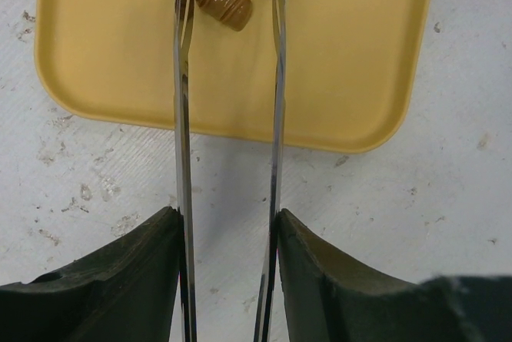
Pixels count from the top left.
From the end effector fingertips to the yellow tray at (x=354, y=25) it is 5.7 inches.
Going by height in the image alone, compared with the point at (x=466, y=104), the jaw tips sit lower.
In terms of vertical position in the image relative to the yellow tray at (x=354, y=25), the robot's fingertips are further down.
